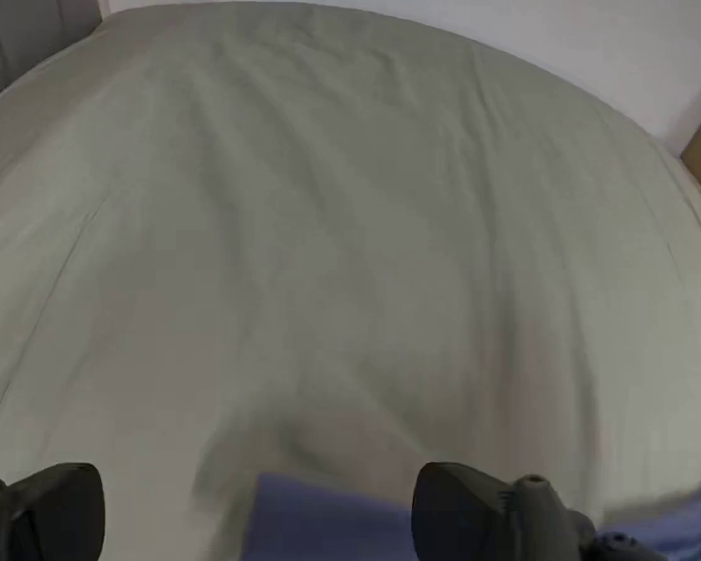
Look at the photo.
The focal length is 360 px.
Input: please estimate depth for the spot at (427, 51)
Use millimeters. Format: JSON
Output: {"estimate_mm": 460}
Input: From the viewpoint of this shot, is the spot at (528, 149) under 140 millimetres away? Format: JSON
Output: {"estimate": false}
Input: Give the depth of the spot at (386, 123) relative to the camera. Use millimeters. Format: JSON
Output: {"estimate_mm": 293}
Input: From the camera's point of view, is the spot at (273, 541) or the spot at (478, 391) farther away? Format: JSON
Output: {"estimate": "spot at (478, 391)"}
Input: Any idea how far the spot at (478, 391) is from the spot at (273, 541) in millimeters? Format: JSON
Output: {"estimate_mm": 117}
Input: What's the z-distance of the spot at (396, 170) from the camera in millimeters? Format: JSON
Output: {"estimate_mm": 254}
